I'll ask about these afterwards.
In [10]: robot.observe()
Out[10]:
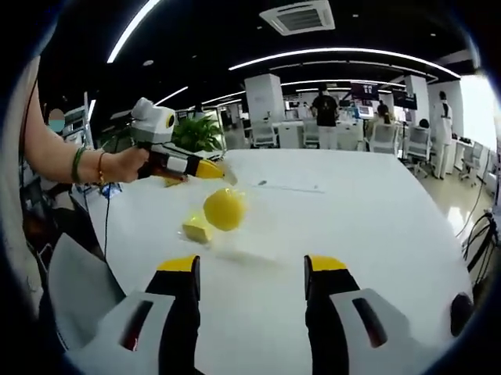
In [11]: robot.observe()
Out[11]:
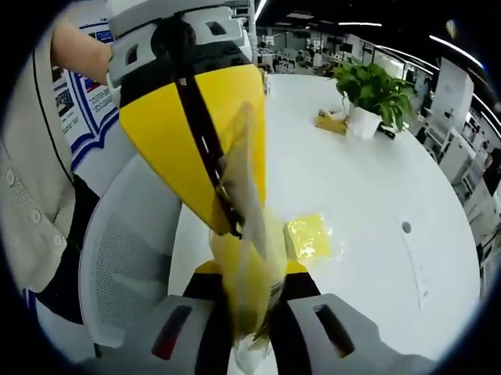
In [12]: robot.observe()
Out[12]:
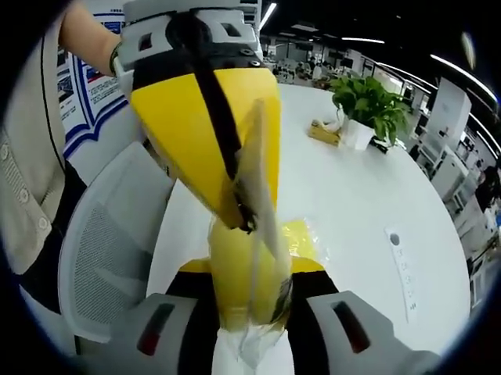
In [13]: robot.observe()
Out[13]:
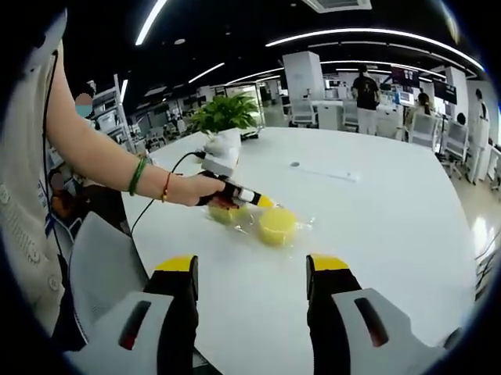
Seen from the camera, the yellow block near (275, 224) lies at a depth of 32 cm.
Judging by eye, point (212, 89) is 557 cm from the camera.
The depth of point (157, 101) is 466 cm.
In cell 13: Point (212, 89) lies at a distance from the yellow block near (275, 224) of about 668 cm.
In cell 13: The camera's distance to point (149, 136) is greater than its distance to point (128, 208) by 428 cm.
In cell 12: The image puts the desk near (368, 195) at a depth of 42 cm.
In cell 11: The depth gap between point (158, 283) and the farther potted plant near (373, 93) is 10 cm.
